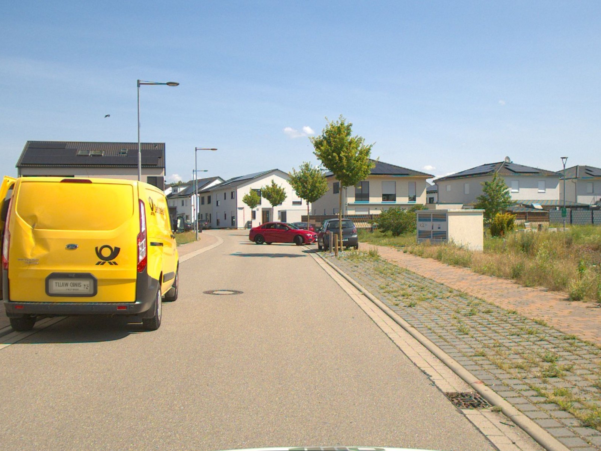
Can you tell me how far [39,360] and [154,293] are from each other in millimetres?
1663

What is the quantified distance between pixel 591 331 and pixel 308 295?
19.3 ft

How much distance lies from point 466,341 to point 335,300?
4374 millimetres

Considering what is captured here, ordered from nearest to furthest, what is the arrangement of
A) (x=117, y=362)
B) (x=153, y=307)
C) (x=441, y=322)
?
1. (x=117, y=362)
2. (x=153, y=307)
3. (x=441, y=322)

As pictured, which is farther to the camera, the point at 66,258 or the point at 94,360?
the point at 66,258

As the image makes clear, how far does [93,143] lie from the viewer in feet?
210

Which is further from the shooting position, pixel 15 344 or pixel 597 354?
pixel 15 344

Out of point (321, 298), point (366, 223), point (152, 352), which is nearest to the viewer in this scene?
point (152, 352)

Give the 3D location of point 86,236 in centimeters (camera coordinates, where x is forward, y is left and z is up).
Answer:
(753, 265, -13)

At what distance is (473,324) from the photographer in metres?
8.76

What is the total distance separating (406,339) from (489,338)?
41.7 inches

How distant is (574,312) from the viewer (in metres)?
9.34

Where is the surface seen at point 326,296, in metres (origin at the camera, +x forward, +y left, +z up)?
(12.34, -0.53, -1.37)

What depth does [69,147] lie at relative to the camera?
6251 centimetres

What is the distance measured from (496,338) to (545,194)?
6806 cm

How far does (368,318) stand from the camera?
968cm

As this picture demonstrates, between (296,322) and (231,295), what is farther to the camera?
(231,295)

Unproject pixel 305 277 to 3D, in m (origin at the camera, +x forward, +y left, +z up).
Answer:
(16.36, -0.14, -1.33)

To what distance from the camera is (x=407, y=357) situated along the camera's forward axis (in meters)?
6.90

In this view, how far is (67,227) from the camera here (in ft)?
24.7

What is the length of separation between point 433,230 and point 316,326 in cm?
2195

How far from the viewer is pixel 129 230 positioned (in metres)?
7.64

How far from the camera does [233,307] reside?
1059 cm
